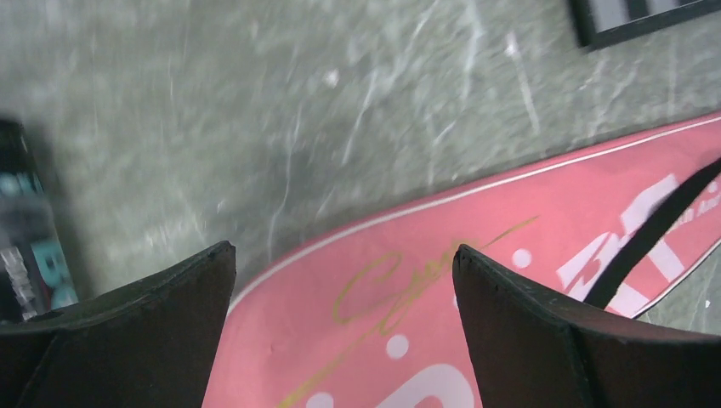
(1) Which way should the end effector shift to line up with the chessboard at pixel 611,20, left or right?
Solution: right
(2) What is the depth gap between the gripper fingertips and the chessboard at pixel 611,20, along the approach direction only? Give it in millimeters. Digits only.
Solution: 281
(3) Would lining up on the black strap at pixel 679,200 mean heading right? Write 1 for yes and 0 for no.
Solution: 1
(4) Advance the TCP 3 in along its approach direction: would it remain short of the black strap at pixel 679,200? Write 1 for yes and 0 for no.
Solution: 1
